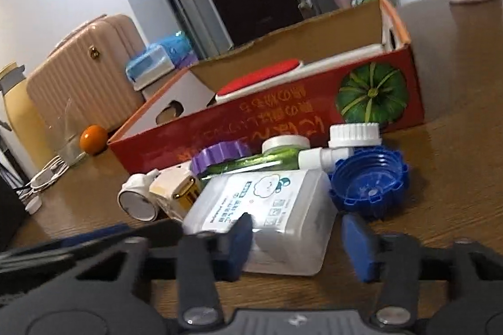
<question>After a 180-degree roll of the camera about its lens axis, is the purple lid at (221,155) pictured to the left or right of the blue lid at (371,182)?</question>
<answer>right</answer>
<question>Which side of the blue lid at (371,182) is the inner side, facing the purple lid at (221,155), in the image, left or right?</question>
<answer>left</answer>
